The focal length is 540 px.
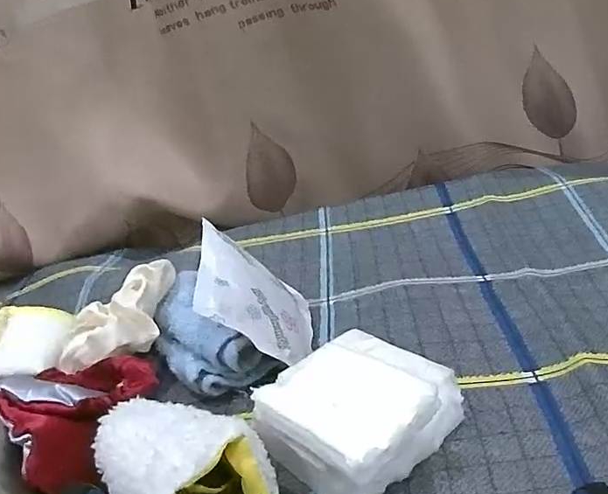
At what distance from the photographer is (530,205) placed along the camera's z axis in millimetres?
414

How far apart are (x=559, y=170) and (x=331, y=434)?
1.254 feet

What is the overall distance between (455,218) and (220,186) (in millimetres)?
207

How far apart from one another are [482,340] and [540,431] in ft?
0.26

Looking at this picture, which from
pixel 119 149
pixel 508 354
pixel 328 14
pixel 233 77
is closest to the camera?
pixel 508 354

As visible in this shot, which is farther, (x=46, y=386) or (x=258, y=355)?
(x=258, y=355)

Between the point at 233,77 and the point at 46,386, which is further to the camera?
the point at 233,77

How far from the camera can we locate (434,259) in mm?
377

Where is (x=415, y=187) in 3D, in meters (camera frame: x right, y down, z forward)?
(0.101, -0.056, 0.487)

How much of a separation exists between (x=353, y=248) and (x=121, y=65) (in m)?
0.27

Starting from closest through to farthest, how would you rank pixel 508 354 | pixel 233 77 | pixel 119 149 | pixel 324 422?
pixel 324 422, pixel 508 354, pixel 233 77, pixel 119 149

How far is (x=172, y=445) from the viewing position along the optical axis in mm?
174

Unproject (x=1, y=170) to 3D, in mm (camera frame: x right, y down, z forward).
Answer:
(-305, -88, 482)

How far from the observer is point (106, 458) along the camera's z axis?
185 millimetres

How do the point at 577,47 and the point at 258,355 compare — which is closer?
the point at 258,355

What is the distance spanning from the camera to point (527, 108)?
472 mm

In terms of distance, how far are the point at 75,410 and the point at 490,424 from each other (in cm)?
18.4

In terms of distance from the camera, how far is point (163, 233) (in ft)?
1.63

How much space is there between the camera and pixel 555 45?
0.45 m

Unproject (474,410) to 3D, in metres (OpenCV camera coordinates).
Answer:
(0.077, 0.073, 0.227)

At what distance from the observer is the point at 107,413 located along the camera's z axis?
0.725ft

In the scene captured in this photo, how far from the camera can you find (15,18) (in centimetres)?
43.9

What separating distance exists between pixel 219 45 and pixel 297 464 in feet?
1.13
